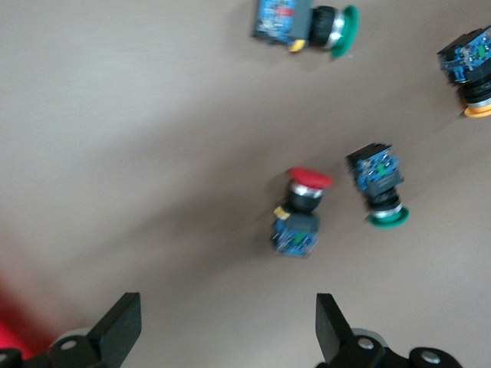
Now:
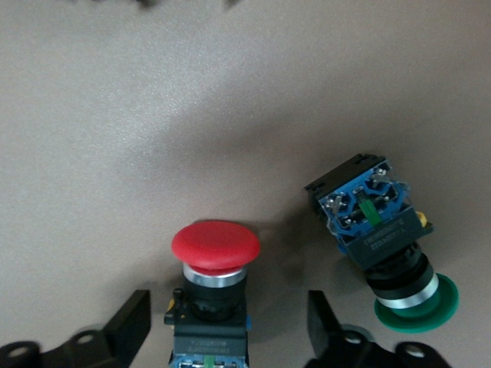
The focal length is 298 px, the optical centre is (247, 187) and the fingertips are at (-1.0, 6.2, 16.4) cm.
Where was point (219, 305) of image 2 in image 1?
[306, 206]
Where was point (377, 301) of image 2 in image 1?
[370, 215]
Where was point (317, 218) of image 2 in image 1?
[350, 173]
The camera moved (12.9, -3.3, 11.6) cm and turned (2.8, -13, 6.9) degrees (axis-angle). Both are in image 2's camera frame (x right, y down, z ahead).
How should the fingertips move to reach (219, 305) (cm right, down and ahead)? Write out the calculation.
In image 1: (306, 206)
Lens distortion: small
Without the rotation = (306, 206) rotated by (-2.8, 13, -6.9) degrees = (384, 211)
Shift in x = 384 − 219 = 165 px
Pixels from centre = 384 − 247 = 137 px
Depth = (focal length × move right − pixels from centre × move ahead) / shift = (298 × 12.9 − 137 × 11.6) / 165 = (3844.2 − 1589.2) / 165 = 2255 / 165 = 13.7 cm
Right of the camera = (x − centre x) × depth / focal length = (219 − 247) × 13.7 / 298 = -1.3 cm
Down from the camera = (y − centre y) × depth / focal length = (305 − 187) × 13.7 / 298 = 5.4 cm
Offset = (right, down, depth) − fingertips = (-1.3, 5.4, 13.7) − (-1.0, 6.2, 16.4) = (-0.3, -0.8, -2.7) cm
Would the fingertips close on that exact spot? maybe
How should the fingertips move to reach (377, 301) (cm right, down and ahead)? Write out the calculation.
In image 1: (370, 215)
Lens distortion: small
Without the rotation = (370, 215) rotated by (-2.8, 13, -6.9) degrees = (464, 213)
Shift in y = 213 − 301 = -88 px
Pixels from centre = 213 − 187 = 26 px
Depth = (focal length × move down − pixels from centre × move ahead) / shift = (298 × (-3.3) − 26 × 11.6) / (-88) = (-983.4 − 301.6) / (-88) = -1285 / (-88) = 14.6 cm
Right of the camera = (x − centre x) × depth / focal length = (377 − 247) × 14.6 / 298 = 6.4 cm
Down from the camera = (y − centre y) × depth / focal length = (301 − 187) × 14.6 / 298 = 5.6 cm
Offset = (right, down, depth) − fingertips = (6.4, 5.6, 14.6) − (-1.0, 6.2, 16.4) = (7.4, -0.6, -1.8) cm
Would the fingertips close on that exact spot? no
